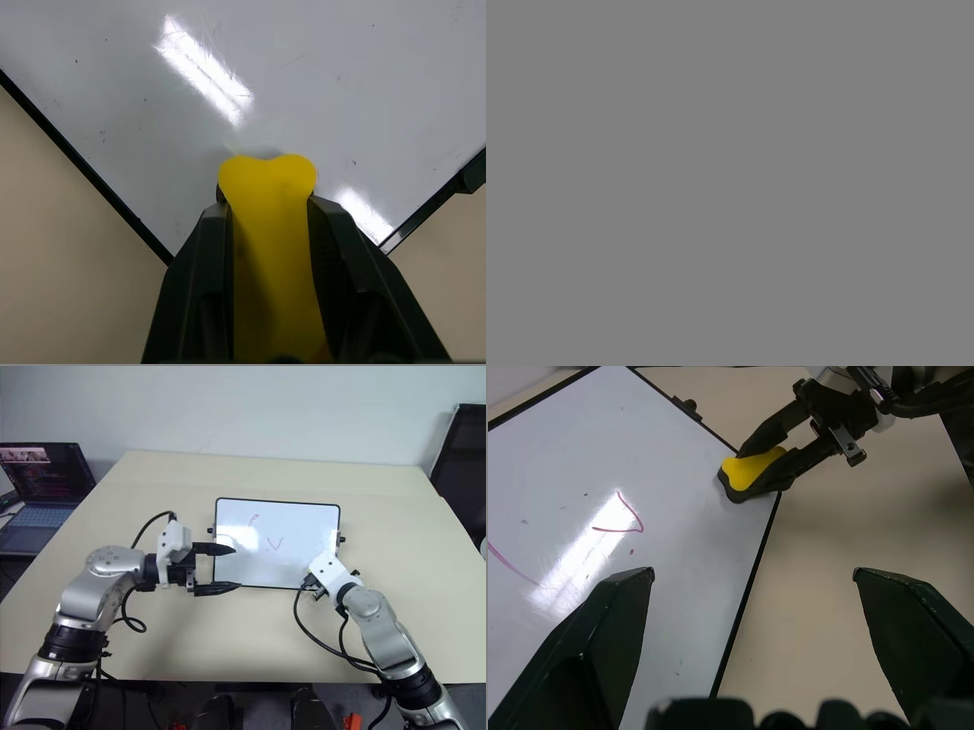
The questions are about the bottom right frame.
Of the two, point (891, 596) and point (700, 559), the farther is point (700, 559).
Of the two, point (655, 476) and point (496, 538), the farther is point (655, 476).
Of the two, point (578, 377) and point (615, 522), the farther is point (578, 377).
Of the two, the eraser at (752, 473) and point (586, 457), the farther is the eraser at (752, 473).
